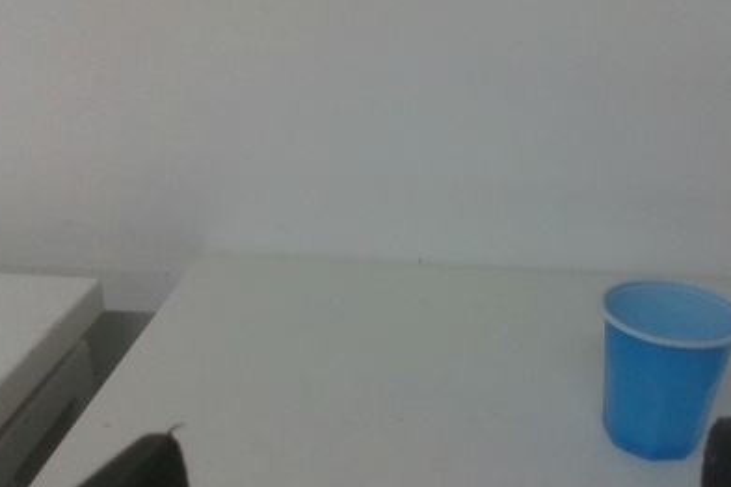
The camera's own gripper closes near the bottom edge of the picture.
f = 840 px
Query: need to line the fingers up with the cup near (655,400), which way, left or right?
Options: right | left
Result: right
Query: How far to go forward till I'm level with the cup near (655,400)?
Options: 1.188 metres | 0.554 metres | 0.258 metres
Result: 0.258 metres
